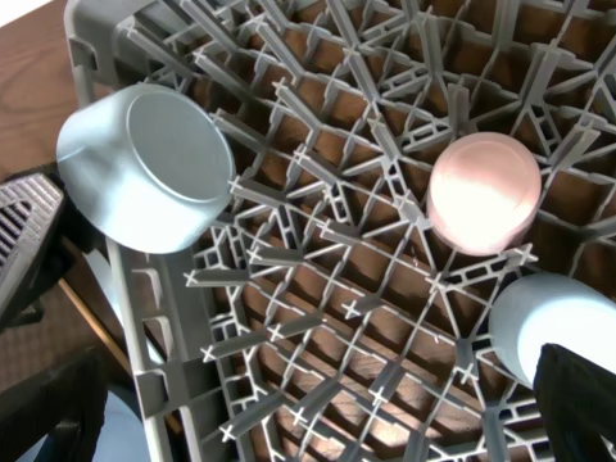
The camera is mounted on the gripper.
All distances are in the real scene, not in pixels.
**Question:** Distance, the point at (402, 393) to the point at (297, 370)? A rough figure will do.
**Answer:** Roughly 89 millimetres

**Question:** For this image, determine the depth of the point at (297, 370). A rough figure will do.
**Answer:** Roughly 354 millimetres

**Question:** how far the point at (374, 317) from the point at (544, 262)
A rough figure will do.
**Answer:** Roughly 134 millimetres

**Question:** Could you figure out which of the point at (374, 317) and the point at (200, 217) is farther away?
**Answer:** The point at (374, 317)

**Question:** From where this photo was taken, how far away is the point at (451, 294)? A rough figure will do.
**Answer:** Roughly 314 millimetres

